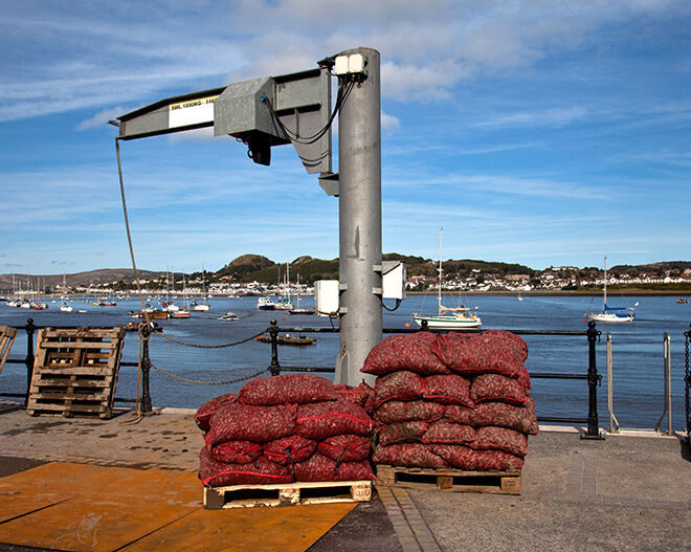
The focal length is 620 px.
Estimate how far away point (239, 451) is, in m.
4.76
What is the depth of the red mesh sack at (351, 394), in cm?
545.3
